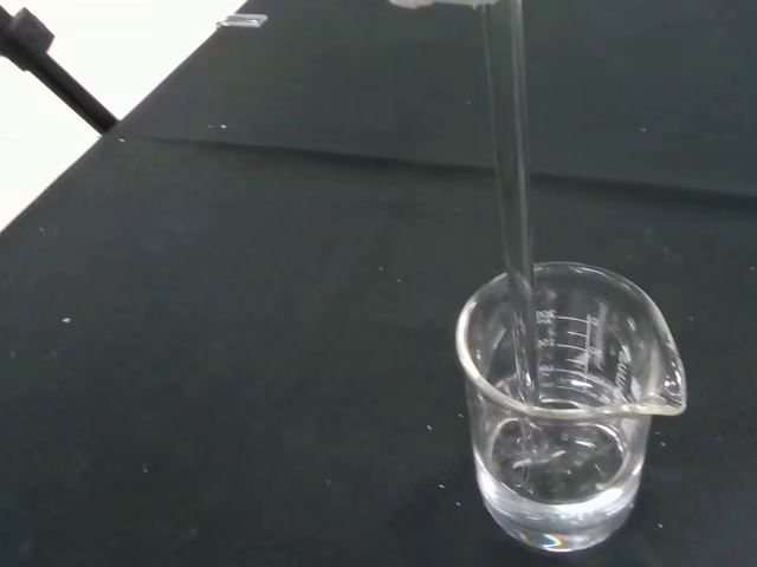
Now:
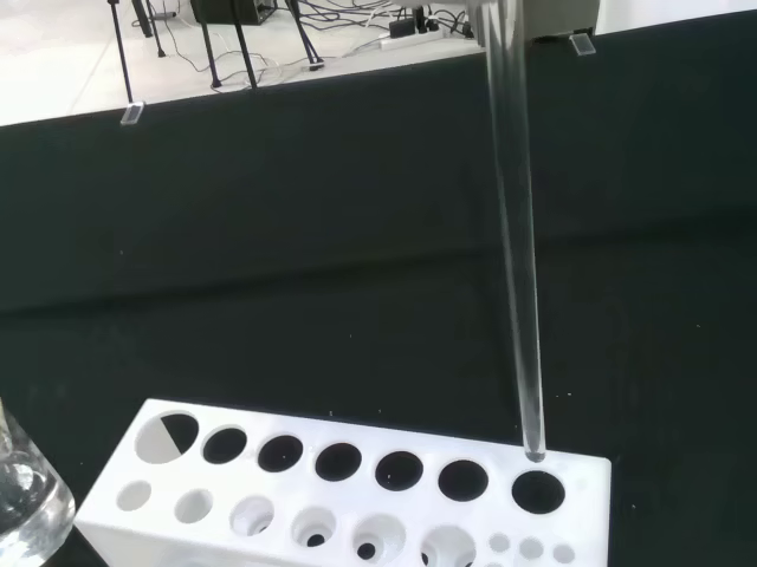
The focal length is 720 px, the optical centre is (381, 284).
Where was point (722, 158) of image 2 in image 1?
out of view
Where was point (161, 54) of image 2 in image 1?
out of view
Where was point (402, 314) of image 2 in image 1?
out of view
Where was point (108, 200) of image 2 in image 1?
[616, 62]
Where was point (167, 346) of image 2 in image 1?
[738, 280]
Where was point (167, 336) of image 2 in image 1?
[735, 264]
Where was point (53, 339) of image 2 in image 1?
[565, 226]
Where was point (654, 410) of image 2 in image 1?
out of view
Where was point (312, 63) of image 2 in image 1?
out of view
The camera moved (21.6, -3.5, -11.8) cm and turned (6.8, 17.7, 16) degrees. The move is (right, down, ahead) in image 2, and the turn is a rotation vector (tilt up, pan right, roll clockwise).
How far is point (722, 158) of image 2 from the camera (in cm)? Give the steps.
Same point in image 1: out of view, so can't triangulate
Estimated depth ≈ 60.8 cm
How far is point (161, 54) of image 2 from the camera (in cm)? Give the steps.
Same point in image 1: out of view, so can't triangulate
Estimated depth ≈ 269.9 cm
